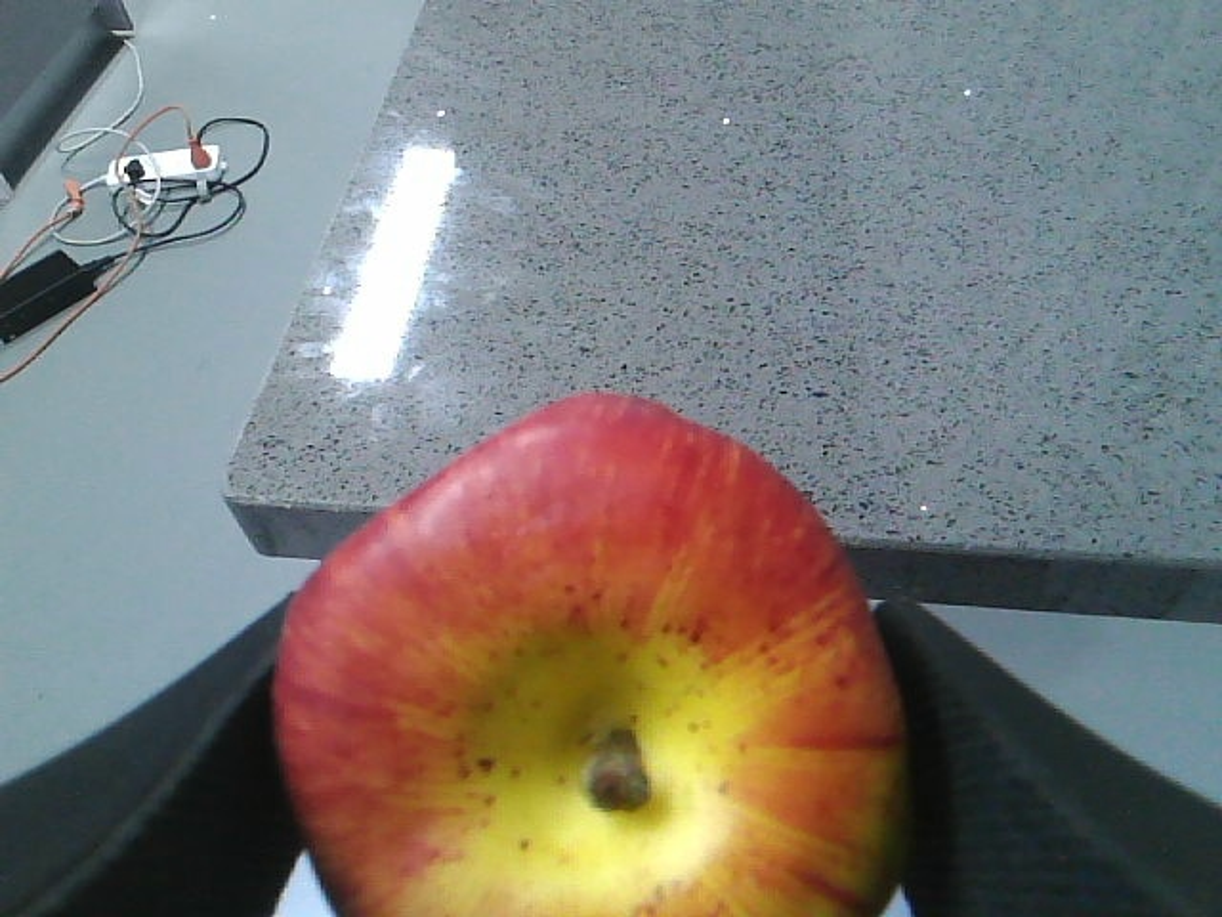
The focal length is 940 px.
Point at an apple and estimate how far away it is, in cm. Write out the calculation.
Pixel: (594, 667)
Opposite edges: (279, 655), (884, 655)
Apparent size = 884 - 279 = 605 px
Actual size ~ 6.1 cm
Depth = focal length * actual size / apparent size = 940 * 6.1 / 605 = 9.5 cm
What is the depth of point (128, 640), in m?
1.27
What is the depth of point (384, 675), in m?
0.09
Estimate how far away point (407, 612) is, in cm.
9.1
